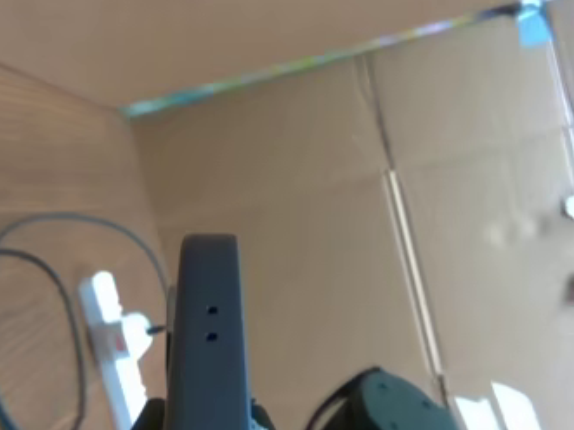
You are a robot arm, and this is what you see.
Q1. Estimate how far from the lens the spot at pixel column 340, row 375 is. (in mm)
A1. That's 1043 mm.

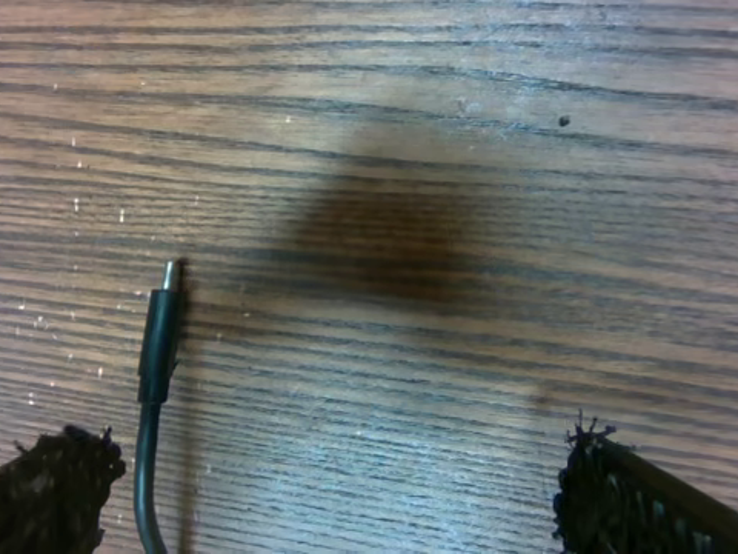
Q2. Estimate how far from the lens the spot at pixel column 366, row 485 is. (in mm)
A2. That's 129 mm.

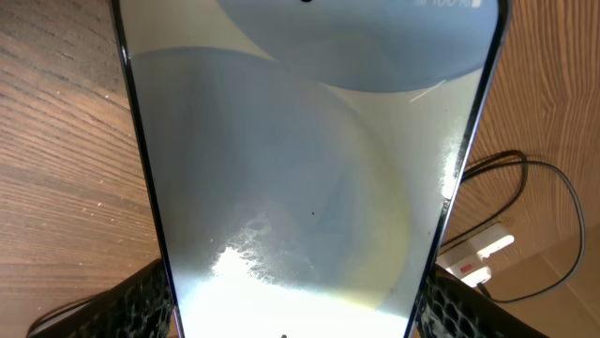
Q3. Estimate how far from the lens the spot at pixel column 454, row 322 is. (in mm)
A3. That's 74 mm.

